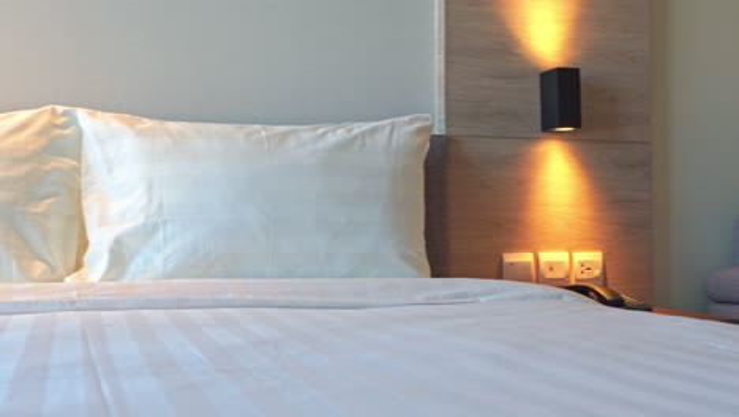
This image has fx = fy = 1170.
Input: How far off is the black telephone at <608, 297> from whoever took this picture in m?
Output: 2.62 m
Input: Where along the depth axis is the black wall sconce at <561, 100>, counting from the camera in m?
Output: 2.79 m
Input: Camera distance of the large white pillow at <251, 199> in m?
Output: 2.41 m
Input: Which is greater in size, the large white pillow at <251, 199> or the black wall sconce at <561, 100>?
Output: the large white pillow
Input: The black telephone at <608, 297>, length end to end in m?
Output: 0.20 m
Input: Can you estimate how wide the black wall sconce at <561, 100> actually is in m?
Output: 0.09 m
